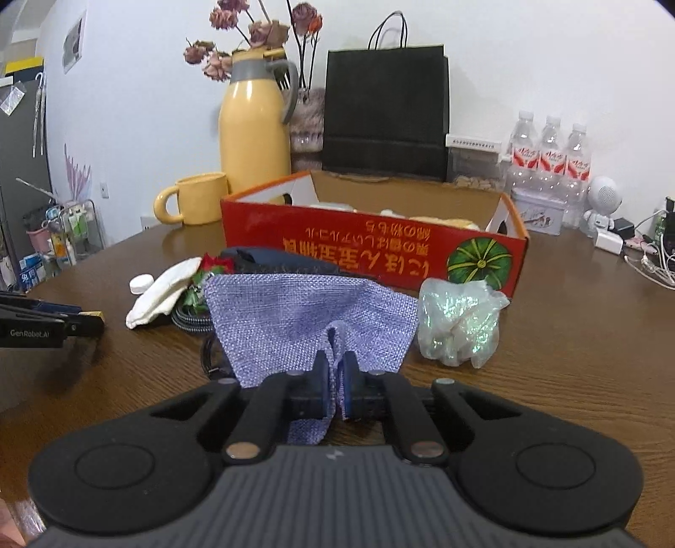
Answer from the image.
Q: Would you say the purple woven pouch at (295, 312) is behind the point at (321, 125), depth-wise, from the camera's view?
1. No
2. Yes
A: 1
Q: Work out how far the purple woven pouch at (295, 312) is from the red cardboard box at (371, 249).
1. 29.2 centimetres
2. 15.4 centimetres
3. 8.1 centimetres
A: 2
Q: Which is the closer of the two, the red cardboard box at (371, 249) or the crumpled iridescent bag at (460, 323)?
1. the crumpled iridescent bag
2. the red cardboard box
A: 1
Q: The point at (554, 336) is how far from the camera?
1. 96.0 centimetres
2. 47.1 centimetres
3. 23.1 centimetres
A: 3
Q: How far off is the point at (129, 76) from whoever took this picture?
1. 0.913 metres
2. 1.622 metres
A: 1
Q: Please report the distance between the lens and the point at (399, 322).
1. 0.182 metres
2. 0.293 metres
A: 1
